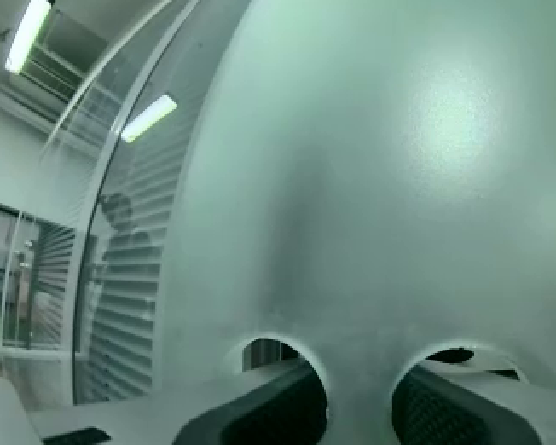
the spot at (137, 115) camera range (mm)	515
farthest of the spot at (132, 253) and the spot at (214, 40)	spot at (214, 40)
which farther the spot at (157, 225) or the spot at (130, 171)	spot at (130, 171)
the spot at (190, 43) distance from viewpoint (mm)	525
the spot at (116, 244) depth from viewpoint (mm)	381
